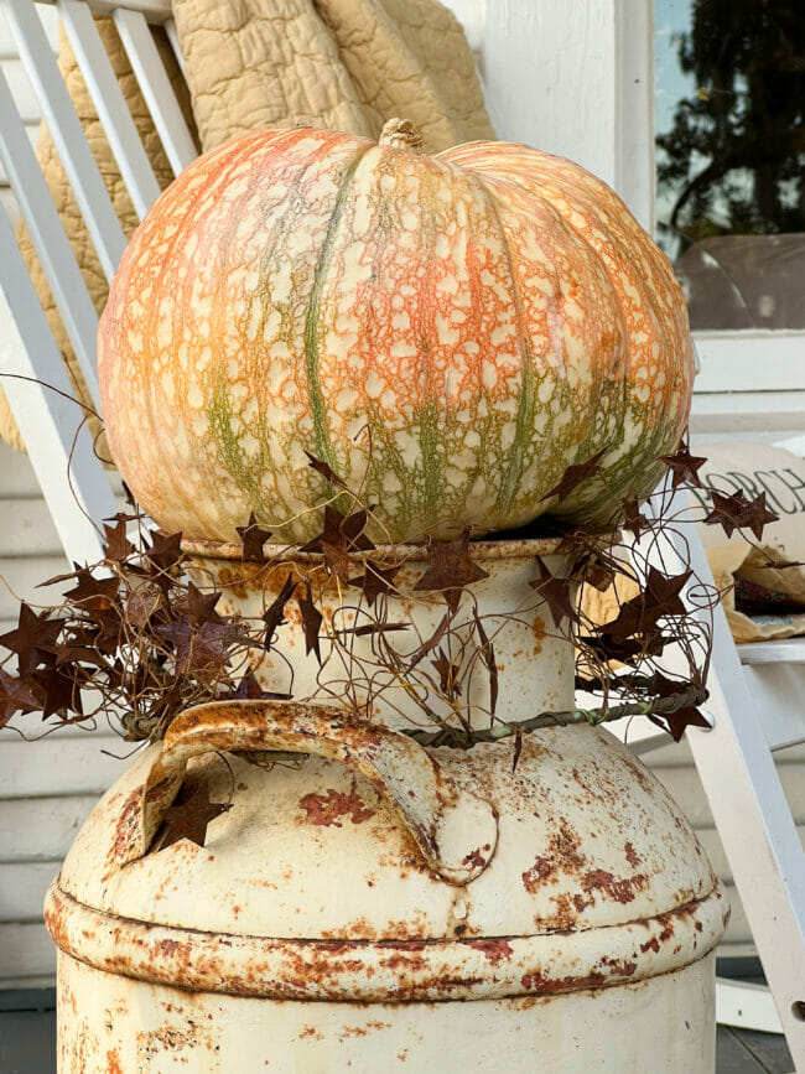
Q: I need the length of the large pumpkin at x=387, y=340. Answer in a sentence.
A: It's 27.9 cm long.
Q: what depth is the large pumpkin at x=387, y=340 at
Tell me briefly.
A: Looks like 88.5 cm.
